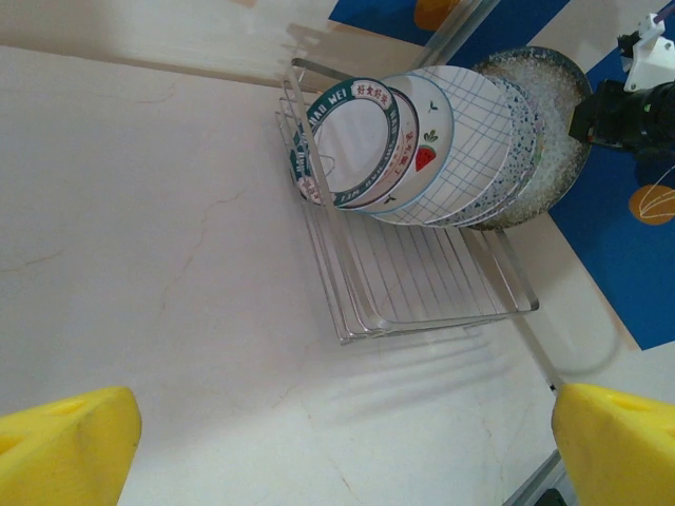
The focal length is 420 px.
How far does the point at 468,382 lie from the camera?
59.1 centimetres

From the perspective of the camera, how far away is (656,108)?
41.1 cm

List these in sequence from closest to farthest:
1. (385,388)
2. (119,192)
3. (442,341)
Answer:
(119,192) → (385,388) → (442,341)

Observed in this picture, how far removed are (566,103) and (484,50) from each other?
0.31 metres

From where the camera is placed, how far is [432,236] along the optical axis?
72.4cm

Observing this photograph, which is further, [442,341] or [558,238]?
[558,238]

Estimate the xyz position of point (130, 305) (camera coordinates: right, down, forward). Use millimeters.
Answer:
(-202, 51, 401)

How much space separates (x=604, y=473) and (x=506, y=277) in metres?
0.76

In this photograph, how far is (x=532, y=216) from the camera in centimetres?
57.9

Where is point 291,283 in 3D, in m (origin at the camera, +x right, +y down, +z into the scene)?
(-0.058, 0.038, 0.515)

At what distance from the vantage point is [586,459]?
82 mm

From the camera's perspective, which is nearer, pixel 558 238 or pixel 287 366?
pixel 287 366

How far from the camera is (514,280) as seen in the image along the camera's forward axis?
31.11 inches

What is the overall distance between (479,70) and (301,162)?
292 mm

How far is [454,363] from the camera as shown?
1.950ft

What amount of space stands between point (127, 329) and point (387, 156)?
0.34m

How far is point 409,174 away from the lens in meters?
0.53

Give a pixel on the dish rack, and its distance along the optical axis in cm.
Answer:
(422, 300), 62.7 cm
